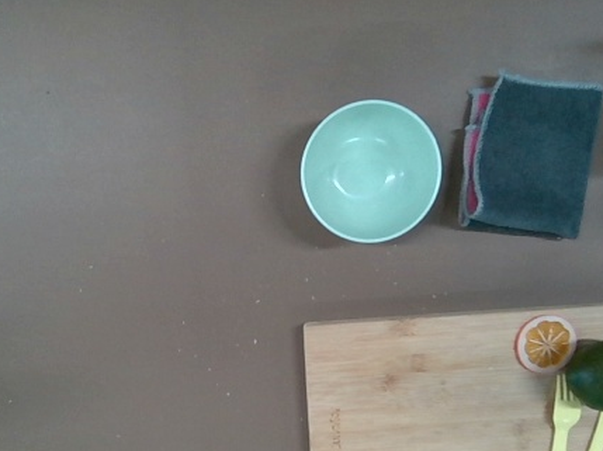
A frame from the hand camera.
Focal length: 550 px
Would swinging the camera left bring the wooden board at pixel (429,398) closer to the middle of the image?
No.
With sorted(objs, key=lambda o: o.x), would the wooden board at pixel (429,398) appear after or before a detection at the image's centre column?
After.
